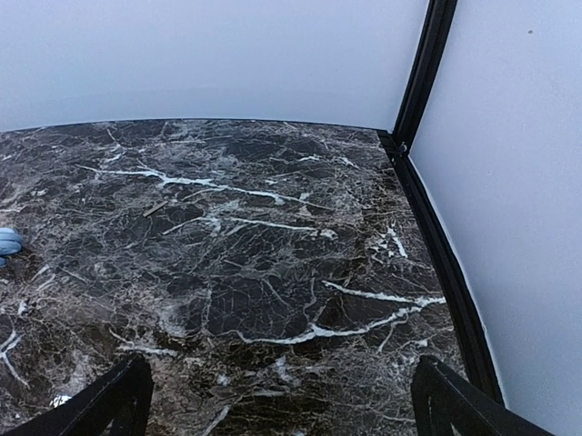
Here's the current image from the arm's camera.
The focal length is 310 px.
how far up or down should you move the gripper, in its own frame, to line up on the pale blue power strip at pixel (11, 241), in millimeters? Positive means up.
-29
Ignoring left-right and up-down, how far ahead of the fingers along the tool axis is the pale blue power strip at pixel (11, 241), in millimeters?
130
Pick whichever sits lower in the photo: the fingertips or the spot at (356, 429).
the spot at (356, 429)
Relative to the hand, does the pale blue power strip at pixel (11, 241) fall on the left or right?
left
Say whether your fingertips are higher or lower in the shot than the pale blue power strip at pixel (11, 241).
lower
